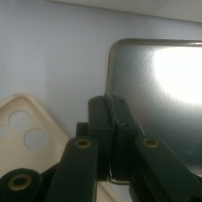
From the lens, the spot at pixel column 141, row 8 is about 22.9 cm away.
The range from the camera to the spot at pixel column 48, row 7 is 21.1 cm.
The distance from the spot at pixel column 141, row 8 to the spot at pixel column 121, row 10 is 2.3 cm.
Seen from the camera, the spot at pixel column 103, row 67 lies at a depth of 20.2 cm.
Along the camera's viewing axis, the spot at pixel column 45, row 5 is 21.1 cm out.
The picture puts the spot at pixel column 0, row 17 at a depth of 19.0 cm.
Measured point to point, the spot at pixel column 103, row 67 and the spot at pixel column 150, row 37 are 7.7 cm apart.
